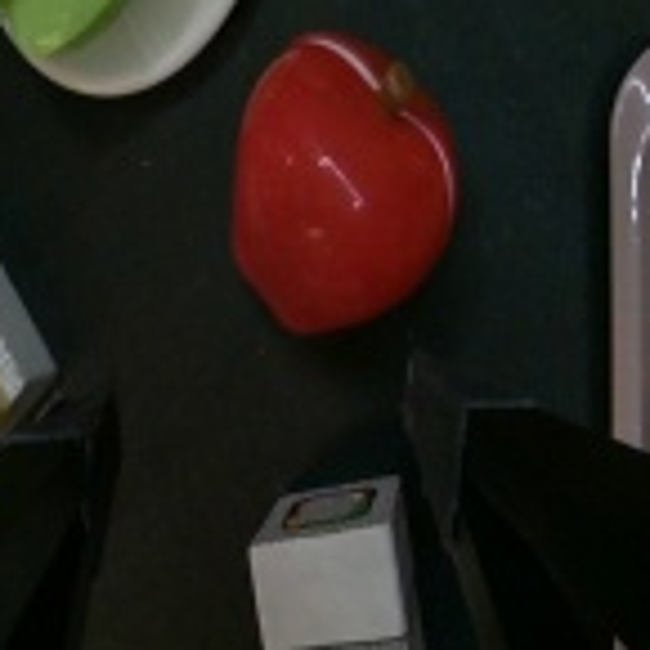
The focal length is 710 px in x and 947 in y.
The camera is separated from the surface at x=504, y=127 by 0.205 metres.
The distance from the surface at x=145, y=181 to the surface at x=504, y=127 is 0.109 metres.
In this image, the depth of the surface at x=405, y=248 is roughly 0.187 metres.
